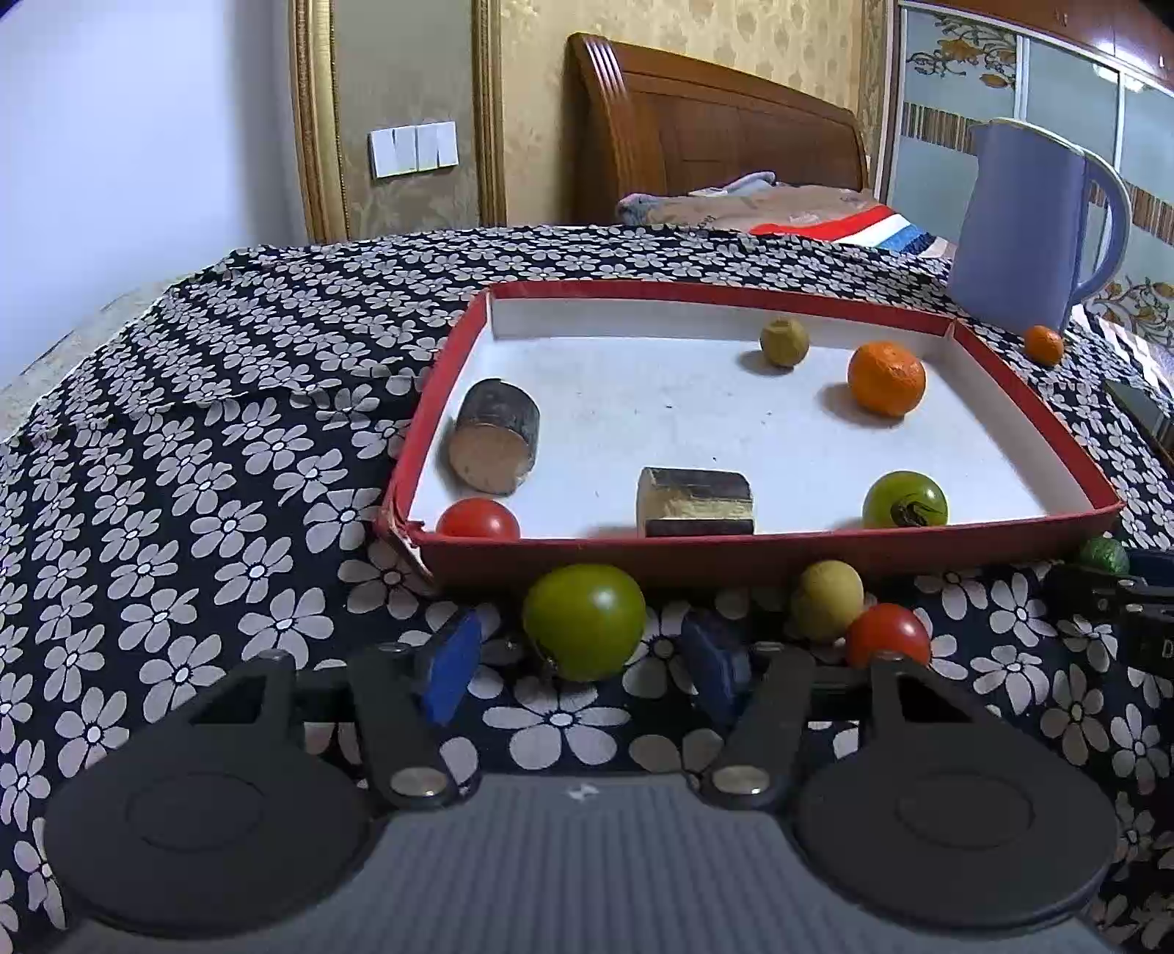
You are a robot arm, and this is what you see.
<question>Which is larger in real life: the orange near (886,376) or the yellow fruit near (829,594)?</question>
<answer>the orange</answer>
<question>The round fruit near (585,610) stays where it is. Does the orange near (886,376) need to be moved left or right to reach it?</question>
<answer>left</answer>
<question>For reaching the orange near (886,376), does the round fruit near (585,610) go up or down in the picture?</question>
<answer>up</answer>
